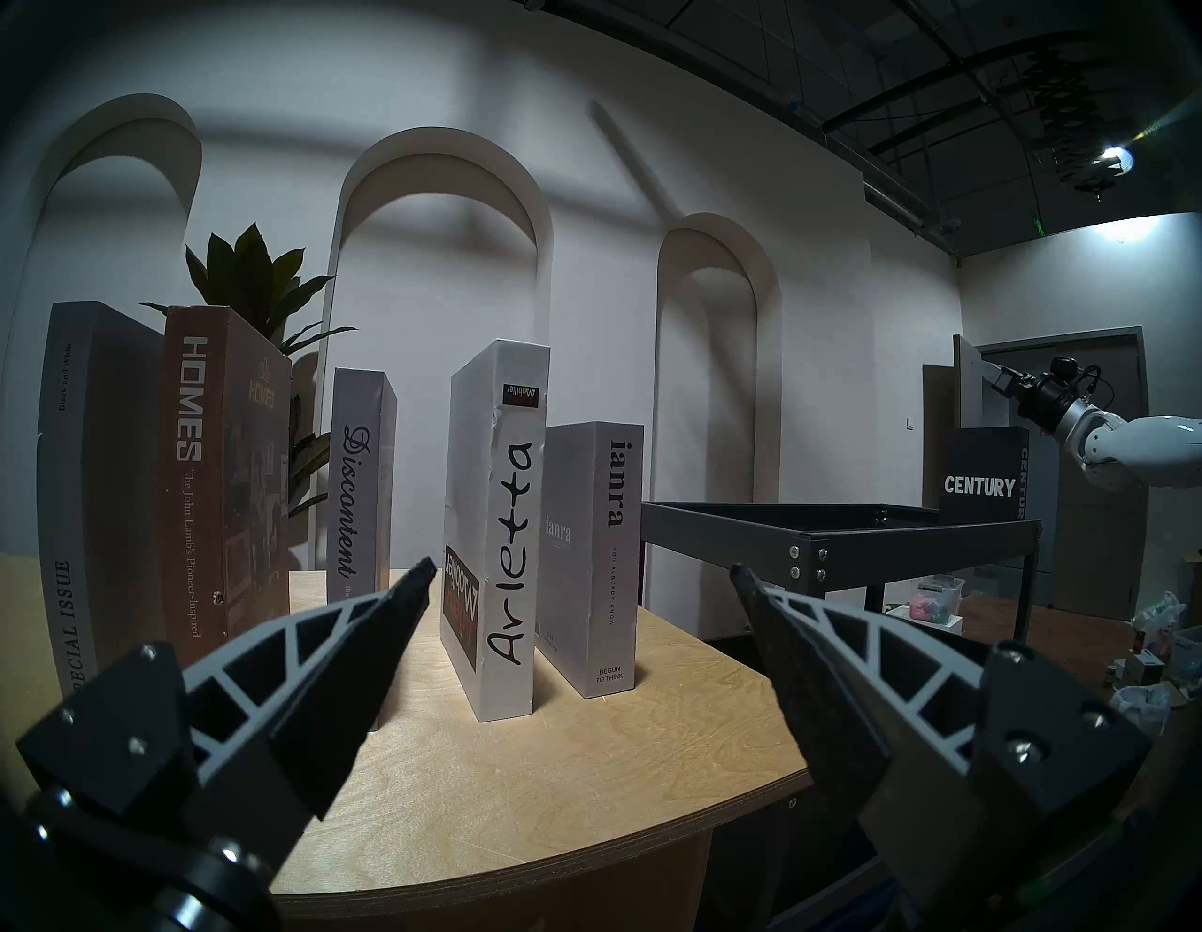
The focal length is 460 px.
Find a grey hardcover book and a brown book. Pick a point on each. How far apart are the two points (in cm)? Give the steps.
Grey hardcover book: at (590, 461), depth ≈ 36.0 cm
Brown book: at (227, 383), depth ≈ 25.0 cm
Offset in the image plane ≈ 22.4 cm
Depth offset = 36.0 - 25.0 = 11.0 cm
Total distance = sqrt(offset in the image plane^2 + depth offset^2) = sqrt(22.4^2 + 11.0^2) = 25.0 cm
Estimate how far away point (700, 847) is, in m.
0.259
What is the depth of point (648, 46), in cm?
197.7
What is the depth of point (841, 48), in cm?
331.0
